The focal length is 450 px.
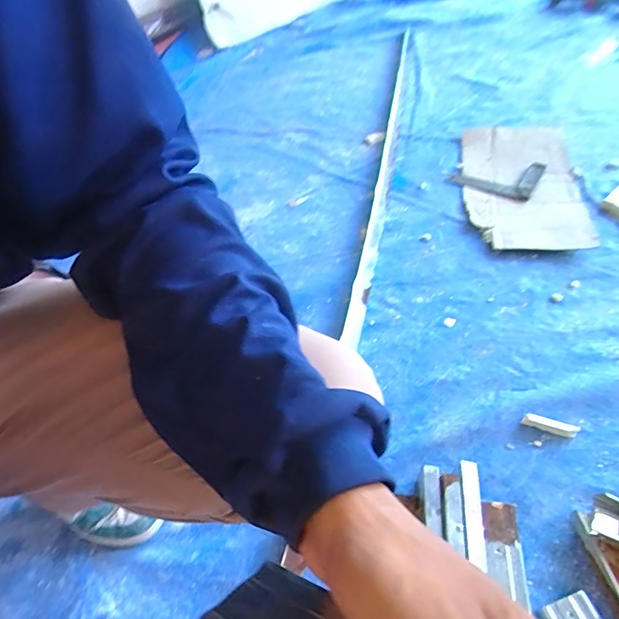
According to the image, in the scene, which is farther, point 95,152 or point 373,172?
point 373,172

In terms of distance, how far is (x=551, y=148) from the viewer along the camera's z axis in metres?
1.10

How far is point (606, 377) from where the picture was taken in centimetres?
67.4

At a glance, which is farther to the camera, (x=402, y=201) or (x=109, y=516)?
(x=402, y=201)

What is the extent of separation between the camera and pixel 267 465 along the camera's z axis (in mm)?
194

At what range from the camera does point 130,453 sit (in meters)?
0.28

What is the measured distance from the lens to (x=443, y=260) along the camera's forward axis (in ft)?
2.84

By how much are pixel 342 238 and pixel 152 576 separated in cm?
67.0

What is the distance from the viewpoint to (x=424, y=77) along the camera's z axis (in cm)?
142.1

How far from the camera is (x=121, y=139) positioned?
0.25 m

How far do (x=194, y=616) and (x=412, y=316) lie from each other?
53.4 cm

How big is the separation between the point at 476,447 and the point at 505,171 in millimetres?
721

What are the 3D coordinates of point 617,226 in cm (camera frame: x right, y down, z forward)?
(62.6, -16.9, 90.8)

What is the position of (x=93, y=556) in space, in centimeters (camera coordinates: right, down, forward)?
(-27.5, 31.4, 56.9)

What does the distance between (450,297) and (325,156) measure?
0.54 metres

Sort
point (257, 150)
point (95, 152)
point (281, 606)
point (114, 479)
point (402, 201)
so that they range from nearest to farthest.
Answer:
point (281, 606) → point (95, 152) → point (114, 479) → point (402, 201) → point (257, 150)

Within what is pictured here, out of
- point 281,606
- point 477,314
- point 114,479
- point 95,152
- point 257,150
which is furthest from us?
point 257,150

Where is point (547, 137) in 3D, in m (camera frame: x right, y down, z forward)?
(0.599, -0.433, 1.127)

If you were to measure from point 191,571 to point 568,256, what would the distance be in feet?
2.71

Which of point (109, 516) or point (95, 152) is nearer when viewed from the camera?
point (95, 152)

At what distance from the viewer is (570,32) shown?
1651 mm

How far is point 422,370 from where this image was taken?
706 mm

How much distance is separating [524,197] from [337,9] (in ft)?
4.83
